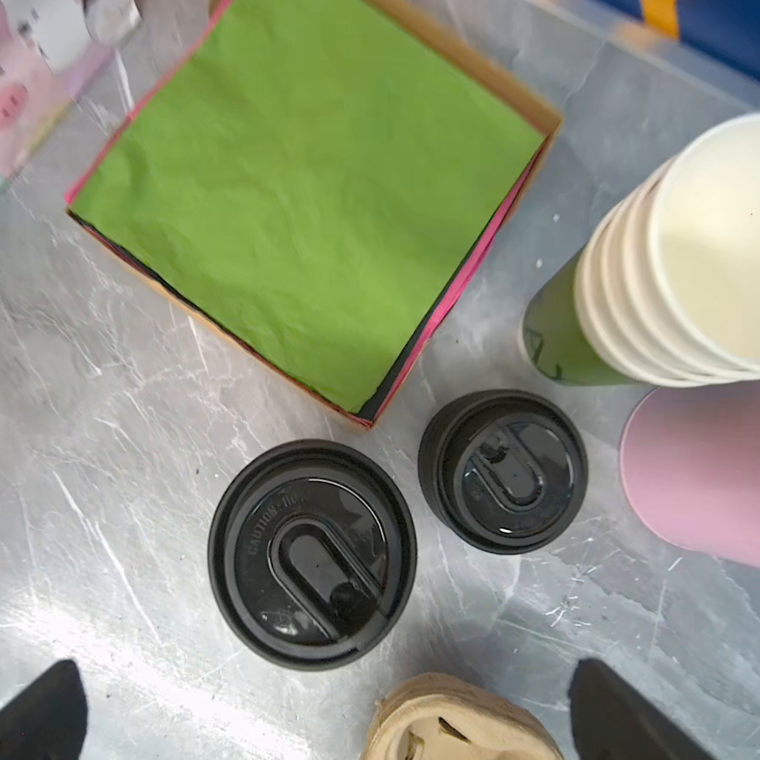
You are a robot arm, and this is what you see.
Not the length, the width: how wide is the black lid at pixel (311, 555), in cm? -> 8.5 cm
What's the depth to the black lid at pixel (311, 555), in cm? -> 19.7 cm
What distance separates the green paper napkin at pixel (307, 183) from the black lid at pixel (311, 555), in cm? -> 19.7 cm
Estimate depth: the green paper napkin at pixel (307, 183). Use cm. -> 28.6 cm
